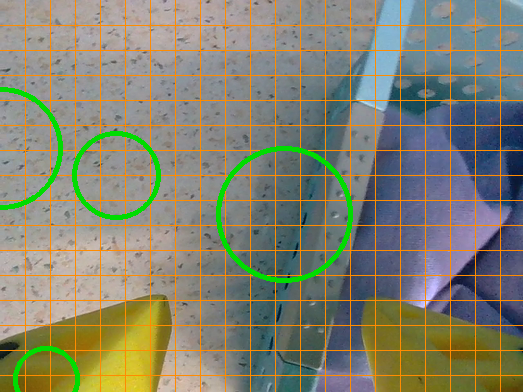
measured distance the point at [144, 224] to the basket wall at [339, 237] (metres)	0.107
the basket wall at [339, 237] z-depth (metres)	0.094
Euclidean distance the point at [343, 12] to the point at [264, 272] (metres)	0.167
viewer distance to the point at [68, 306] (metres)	0.151
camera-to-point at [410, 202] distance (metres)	0.098
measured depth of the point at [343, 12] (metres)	0.198
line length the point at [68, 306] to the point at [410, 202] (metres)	0.157
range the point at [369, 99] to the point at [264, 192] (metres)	0.087
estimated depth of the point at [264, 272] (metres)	0.170
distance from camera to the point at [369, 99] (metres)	0.101
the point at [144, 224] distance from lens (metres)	0.162
